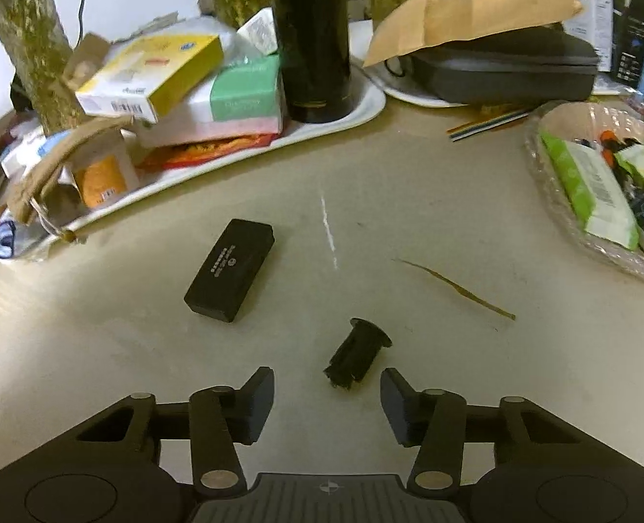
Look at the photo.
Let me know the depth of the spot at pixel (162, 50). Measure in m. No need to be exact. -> 0.27 m
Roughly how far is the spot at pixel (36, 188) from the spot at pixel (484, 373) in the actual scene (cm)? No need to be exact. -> 33 cm
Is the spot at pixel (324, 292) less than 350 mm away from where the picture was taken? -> yes
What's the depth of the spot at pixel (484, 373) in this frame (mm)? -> 174 mm
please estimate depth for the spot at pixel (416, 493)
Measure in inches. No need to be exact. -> 2 in
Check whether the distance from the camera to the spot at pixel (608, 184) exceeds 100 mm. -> yes
